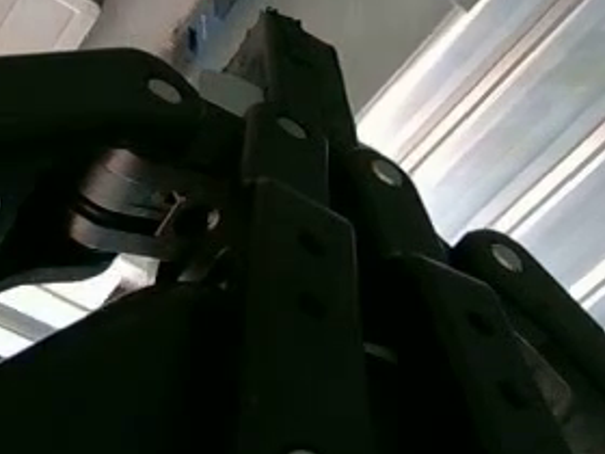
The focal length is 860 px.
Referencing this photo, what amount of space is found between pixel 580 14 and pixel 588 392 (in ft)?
0.447

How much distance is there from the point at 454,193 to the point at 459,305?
157 millimetres

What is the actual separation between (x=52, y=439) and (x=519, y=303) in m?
0.072

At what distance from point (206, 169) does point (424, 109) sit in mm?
131

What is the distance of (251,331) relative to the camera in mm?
81

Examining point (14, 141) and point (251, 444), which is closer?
point (251, 444)

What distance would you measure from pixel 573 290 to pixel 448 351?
0.202 meters

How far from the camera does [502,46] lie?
22.5cm

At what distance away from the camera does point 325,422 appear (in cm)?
7.6

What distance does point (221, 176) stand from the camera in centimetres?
11.6

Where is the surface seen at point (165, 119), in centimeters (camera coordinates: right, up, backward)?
(-1.8, 1.4, -11.1)

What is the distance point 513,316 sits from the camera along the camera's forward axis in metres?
0.120

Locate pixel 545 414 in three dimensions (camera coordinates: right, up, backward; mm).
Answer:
(24, -19, -91)

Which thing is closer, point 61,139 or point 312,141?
point 61,139

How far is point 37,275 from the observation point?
110 millimetres

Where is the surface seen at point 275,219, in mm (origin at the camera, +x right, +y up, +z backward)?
(-3, 1, -98)

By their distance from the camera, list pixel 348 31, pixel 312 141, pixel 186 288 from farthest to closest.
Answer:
1. pixel 348 31
2. pixel 312 141
3. pixel 186 288

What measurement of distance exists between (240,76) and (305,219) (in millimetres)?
56

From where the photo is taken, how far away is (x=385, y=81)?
8.81 inches

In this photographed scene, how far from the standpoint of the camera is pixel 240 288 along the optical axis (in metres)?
0.088

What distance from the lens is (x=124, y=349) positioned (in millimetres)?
81

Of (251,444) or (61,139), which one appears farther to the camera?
(61,139)

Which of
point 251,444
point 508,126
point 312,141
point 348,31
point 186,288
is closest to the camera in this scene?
point 251,444
